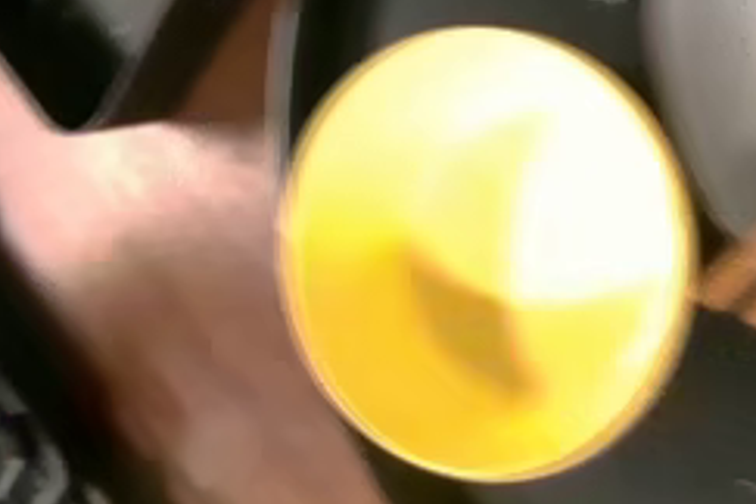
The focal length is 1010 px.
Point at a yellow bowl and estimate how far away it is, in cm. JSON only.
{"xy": [483, 213], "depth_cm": 31.6}
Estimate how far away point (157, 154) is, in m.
0.41
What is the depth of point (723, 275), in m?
0.25
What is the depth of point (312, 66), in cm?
34.9
